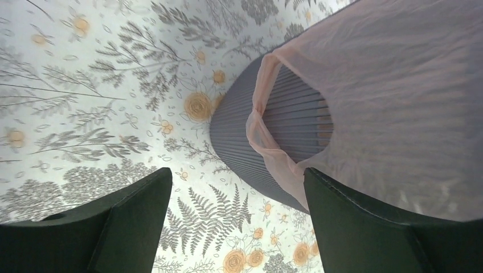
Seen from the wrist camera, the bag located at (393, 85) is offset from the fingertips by 0.08 metres right.
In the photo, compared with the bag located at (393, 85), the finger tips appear lower.
